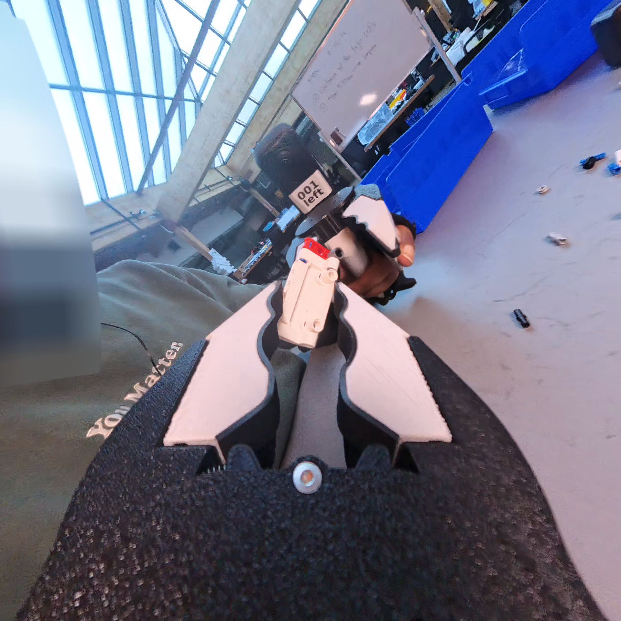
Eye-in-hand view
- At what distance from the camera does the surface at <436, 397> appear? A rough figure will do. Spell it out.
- Seven centimetres
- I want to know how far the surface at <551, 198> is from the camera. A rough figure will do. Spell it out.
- Twenty-five centimetres
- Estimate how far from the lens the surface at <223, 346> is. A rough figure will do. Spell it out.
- Nine centimetres
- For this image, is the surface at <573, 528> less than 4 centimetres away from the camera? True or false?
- False
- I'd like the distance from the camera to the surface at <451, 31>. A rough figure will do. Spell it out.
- Three hundred seventy-one centimetres
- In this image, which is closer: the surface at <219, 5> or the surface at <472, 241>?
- The surface at <472, 241>
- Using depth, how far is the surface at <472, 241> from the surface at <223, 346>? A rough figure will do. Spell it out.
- Thirty-one centimetres
